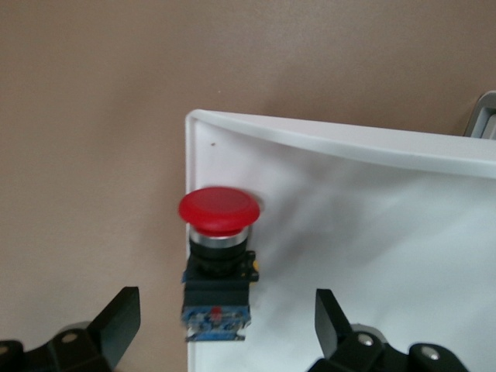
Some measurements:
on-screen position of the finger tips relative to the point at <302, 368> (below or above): above
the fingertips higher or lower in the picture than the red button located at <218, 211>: lower
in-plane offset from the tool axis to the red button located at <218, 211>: 0.3 inches left, then 1.8 inches up
